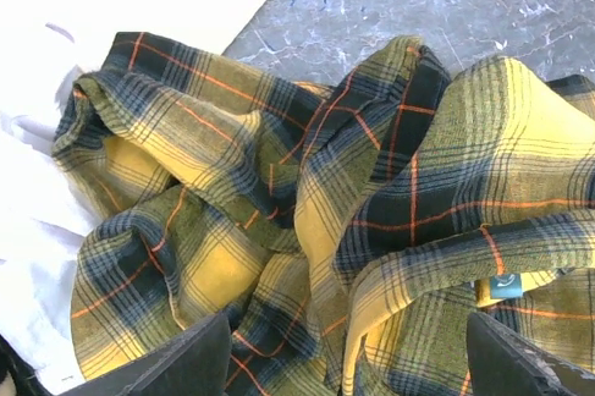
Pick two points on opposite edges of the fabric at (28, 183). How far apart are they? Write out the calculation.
Real size: about 20.2 cm
Edges: (28, 29), (28, 364)
Apparent size = 364 - 29 = 335 px
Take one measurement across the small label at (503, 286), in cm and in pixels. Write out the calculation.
Real size: about 1.4 cm
Edges: (490, 286), (521, 286)
Apparent size = 521 - 490 = 31 px
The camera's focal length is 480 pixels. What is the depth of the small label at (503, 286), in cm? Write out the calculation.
Depth = focal length * real size / apparent size = 480 * 1.4 / 31 = 21.7 cm
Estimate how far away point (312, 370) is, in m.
0.332
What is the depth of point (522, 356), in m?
0.104
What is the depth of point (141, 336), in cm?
28.6
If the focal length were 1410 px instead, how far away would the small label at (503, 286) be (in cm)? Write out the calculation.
Depth = focal length * real size / apparent size = 1410 * 1.4 / 31 = 63.7 cm
